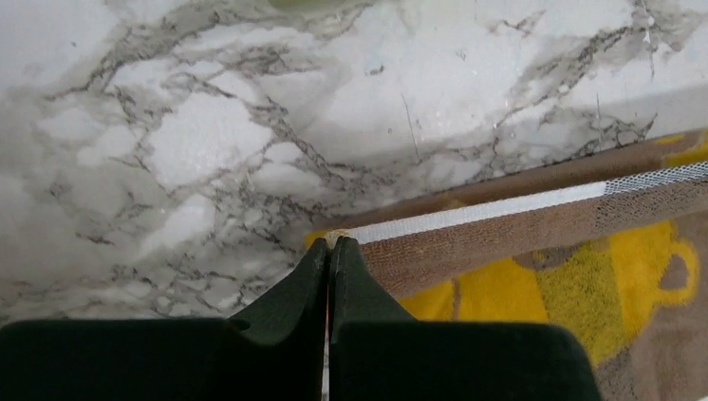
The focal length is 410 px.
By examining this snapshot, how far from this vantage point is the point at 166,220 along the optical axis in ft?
0.651

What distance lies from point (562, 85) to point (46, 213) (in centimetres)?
27.0

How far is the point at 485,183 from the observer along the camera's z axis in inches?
8.73

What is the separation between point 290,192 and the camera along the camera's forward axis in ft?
0.678

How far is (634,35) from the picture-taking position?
0.230 m

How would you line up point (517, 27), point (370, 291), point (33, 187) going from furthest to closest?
point (517, 27)
point (33, 187)
point (370, 291)

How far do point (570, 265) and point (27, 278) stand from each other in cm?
27.8

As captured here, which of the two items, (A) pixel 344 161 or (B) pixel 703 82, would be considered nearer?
(A) pixel 344 161

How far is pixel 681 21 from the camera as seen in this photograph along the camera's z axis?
23.4cm

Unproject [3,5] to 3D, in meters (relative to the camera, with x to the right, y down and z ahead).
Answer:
(-0.157, -0.087, 0.182)

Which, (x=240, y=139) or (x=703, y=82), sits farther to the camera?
(x=703, y=82)

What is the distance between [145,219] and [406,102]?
0.466 ft

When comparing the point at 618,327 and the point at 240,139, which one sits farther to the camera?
the point at 618,327

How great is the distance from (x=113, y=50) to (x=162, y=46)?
22 mm

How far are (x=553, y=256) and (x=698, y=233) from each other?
3.63 inches

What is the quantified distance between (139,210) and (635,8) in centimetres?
28.7

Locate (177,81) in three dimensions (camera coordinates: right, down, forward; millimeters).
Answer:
(-84, -57, 195)

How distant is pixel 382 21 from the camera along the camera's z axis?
8.19 inches

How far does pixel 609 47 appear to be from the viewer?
22.8cm

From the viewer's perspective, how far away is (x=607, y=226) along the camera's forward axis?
0.739 ft

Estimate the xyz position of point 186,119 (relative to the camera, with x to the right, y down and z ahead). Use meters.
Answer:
(-0.081, -0.039, 0.197)

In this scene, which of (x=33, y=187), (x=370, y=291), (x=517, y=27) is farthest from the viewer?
(x=517, y=27)

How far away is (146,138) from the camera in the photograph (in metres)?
0.195
